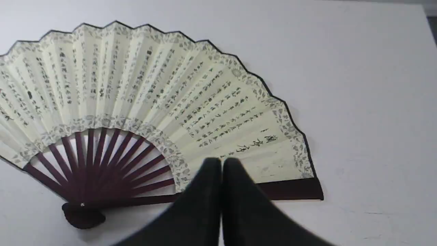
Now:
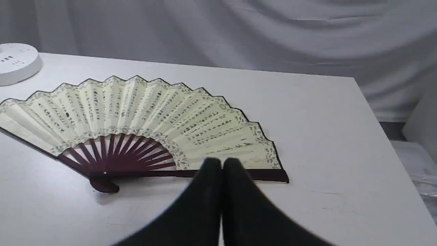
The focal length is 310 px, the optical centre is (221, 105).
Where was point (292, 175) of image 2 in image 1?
[327, 187]
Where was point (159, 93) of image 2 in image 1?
[148, 51]
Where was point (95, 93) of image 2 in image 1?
[61, 55]
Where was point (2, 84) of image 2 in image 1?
out of view
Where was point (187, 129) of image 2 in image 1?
[188, 117]
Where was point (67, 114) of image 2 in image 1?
[29, 95]
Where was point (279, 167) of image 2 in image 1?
[311, 173]
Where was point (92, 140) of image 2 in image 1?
[65, 139]
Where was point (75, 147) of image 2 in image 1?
[44, 151]
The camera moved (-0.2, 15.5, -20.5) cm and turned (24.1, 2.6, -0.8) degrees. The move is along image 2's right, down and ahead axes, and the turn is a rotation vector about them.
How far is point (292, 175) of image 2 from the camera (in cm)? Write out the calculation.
Same point in image 1: (327, 187)
Lens distortion: small
Without the rotation = (327, 187) rotated by (-24.1, -2.6, 0.8) degrees = (332, 354)
Disparity in y = 354 - 175 = 179 px
Pixels from centre = 354 - 105 = 249 px
Depth = (focal length * move down - pixels from centre * move ahead) / disparity = (310 * 15.5 - 249 * (-20.5)) / 179 = (4805 - (-5104.5)) / 179 = 9909.5 / 179 = 55.4 cm
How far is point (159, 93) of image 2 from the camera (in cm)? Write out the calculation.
Same point in image 1: (148, 51)
Lens distortion: small
Without the rotation = (148, 51) rotated by (-24.1, -2.6, 0.8) degrees = (131, 183)
Disparity in y = 183 - 93 = 90 px
Pixels from centre = 183 - 105 = 78 px
Depth = (focal length * move down - pixels from centre * move ahead) / disparity = (310 * 15.5 - 78 * (-20.5)) / 90 = (4805 - (-1599)) / 90 = 6404 / 90 = 71.2 cm
